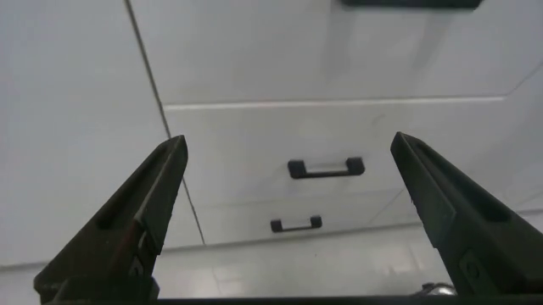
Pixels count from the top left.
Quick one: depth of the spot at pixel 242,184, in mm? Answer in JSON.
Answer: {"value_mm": 385}
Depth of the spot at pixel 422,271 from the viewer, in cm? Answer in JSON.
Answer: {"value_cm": 68.5}
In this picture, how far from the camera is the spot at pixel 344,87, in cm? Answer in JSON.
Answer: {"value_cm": 26.1}
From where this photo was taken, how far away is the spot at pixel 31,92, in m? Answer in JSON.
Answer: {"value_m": 0.211}
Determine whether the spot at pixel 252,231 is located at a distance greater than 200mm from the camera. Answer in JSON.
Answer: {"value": true}
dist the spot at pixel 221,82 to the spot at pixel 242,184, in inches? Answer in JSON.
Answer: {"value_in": 7.2}
